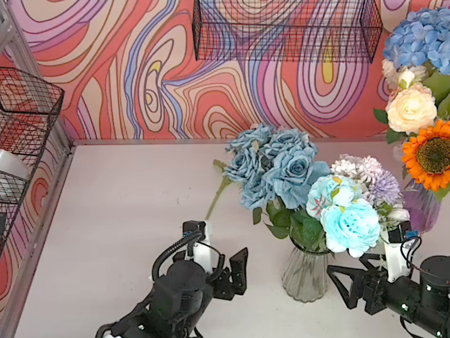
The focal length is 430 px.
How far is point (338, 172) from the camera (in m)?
0.678
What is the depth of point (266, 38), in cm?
104.6
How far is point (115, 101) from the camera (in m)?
1.177
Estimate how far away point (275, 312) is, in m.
0.915
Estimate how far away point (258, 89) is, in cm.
116.6
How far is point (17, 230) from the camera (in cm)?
102.4
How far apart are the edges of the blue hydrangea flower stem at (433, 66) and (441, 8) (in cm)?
12.1
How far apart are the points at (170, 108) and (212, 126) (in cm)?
13.1
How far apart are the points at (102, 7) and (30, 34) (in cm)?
19.2
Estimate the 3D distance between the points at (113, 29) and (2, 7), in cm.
23.1
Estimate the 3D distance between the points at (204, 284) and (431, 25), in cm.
60.8
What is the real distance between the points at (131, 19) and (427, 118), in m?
0.695
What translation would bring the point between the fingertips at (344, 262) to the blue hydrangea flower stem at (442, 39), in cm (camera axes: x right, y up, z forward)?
16.8, 39.2, -1.2
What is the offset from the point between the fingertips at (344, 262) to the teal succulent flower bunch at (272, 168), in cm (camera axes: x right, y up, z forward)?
-13.3, 16.3, -9.5
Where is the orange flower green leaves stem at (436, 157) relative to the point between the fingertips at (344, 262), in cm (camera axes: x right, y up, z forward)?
12.7, 18.1, -8.4
